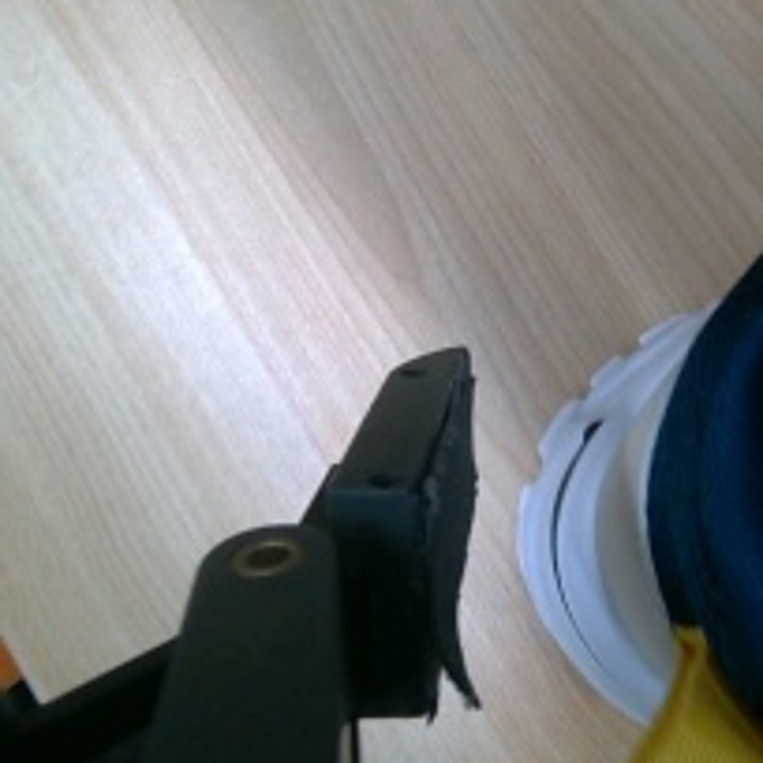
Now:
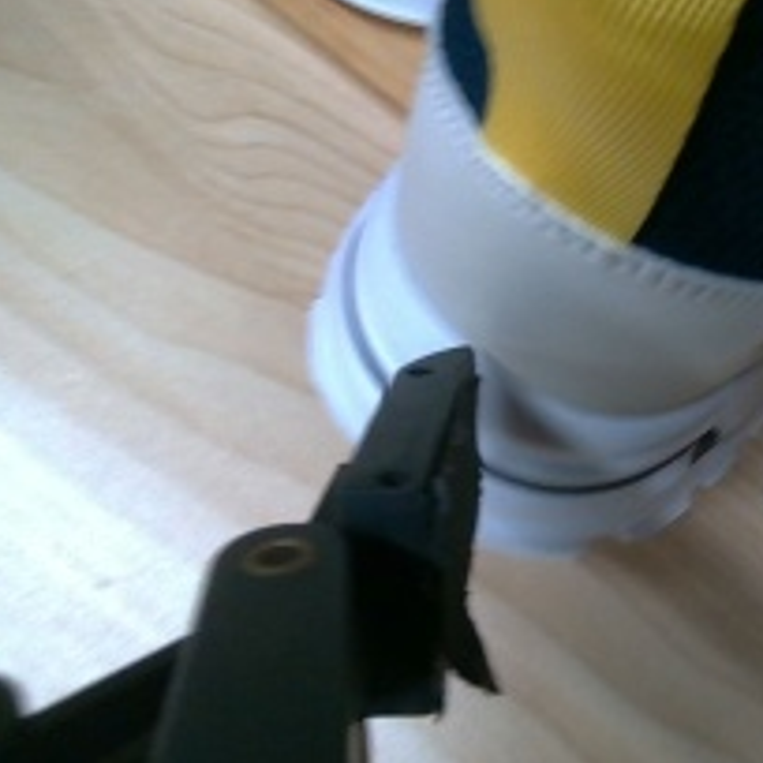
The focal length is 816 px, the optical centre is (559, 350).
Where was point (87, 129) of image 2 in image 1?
out of view
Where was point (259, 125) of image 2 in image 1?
out of view
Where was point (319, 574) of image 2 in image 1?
on the gripper
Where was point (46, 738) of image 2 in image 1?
on the gripper
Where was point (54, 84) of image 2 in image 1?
out of view
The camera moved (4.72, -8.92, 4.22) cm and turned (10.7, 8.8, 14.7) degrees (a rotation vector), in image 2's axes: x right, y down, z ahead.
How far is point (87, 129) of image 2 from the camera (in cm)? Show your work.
Match in image 1: out of view, so can't triangulate
Depth by eye ~ 18.2 cm
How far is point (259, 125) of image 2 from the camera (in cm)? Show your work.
Match in image 1: out of view, so can't triangulate
Depth by eye ~ 18.5 cm
